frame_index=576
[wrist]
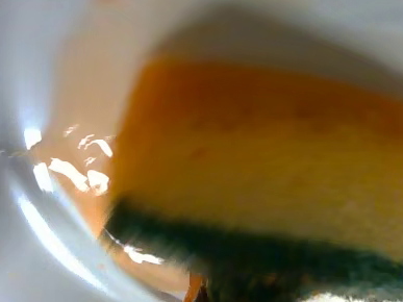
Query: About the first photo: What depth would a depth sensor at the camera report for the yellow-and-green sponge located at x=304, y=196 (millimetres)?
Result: 68 mm.
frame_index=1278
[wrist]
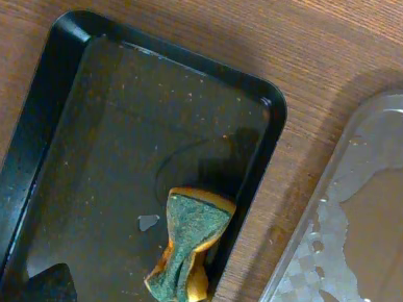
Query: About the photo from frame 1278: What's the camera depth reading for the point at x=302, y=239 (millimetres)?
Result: I'd say 285 mm.
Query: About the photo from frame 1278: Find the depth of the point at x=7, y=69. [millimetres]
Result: It's roughly 317 mm from the lens.
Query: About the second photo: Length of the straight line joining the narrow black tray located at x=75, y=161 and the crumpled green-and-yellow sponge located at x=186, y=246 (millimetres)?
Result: ~125 mm
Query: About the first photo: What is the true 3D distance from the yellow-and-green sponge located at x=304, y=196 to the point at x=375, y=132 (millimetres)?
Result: Close to 22 mm.
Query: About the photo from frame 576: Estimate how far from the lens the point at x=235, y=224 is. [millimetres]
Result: It's about 69 mm away.
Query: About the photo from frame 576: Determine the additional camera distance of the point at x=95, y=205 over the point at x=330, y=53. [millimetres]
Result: It's 35 mm deeper.
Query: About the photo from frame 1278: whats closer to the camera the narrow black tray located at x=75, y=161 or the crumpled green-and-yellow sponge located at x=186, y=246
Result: The crumpled green-and-yellow sponge is in front.
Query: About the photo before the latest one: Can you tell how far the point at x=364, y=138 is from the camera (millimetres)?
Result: 71 mm or so.
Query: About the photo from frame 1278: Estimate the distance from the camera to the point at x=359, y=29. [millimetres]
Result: About 275 mm from the camera.
